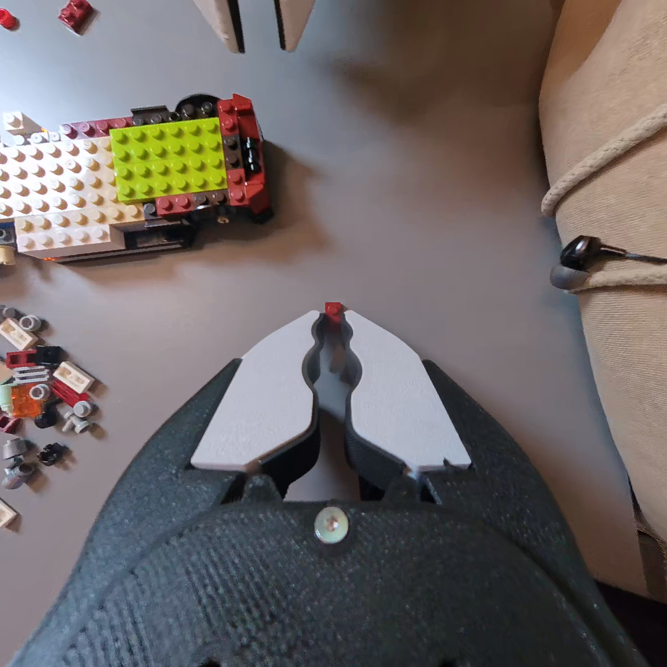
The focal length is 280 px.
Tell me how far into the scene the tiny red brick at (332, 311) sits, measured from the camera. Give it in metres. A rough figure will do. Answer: Approximately 0.14 m.
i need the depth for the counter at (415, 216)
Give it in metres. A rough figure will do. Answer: Approximately 0.15 m.
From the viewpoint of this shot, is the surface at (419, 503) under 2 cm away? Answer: No.
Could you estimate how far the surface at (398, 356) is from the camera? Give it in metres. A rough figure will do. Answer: Approximately 0.10 m.
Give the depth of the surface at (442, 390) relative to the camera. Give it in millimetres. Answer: Approximately 84 mm.
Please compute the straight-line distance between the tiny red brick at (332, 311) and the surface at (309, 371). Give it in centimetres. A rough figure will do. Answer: Approximately 5 cm.
